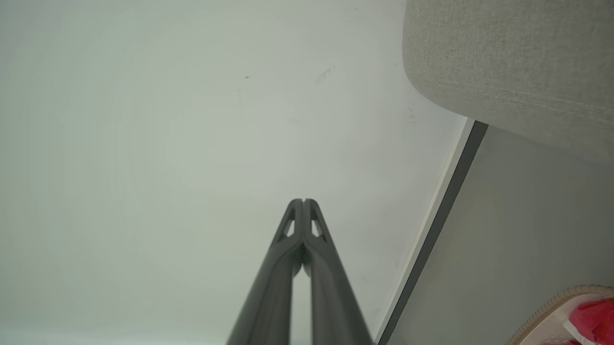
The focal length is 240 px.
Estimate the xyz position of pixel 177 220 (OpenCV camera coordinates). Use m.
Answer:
(-0.362, 0.083, 0.656)

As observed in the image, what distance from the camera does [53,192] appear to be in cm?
59.0

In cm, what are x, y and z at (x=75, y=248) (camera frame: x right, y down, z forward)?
(-69.8, 17.4, 68.1)

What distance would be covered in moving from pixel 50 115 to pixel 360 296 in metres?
1.014

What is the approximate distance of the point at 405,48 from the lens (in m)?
0.346

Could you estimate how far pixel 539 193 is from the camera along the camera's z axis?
44.1 centimetres

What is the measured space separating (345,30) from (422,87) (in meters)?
0.231

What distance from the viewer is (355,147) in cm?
57.8

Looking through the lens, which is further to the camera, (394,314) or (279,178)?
(394,314)

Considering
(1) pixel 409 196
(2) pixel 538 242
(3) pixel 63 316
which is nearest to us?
(2) pixel 538 242

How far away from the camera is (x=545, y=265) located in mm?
418

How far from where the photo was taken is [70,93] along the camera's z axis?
1.589 feet

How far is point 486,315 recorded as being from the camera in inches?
21.13

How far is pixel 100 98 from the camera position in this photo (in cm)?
49.6

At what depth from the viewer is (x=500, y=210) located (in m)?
0.525

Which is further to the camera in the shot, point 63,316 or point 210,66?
point 63,316

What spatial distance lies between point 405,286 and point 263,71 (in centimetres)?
80.2

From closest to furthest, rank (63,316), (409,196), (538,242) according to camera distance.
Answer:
(538,242) < (409,196) < (63,316)

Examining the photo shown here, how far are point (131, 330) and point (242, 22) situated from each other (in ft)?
3.695

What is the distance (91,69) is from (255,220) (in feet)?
1.633

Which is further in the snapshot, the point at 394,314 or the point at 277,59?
the point at 394,314

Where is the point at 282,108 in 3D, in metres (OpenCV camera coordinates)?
(-0.053, -0.189, 0.526)

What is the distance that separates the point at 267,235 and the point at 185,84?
0.435 metres
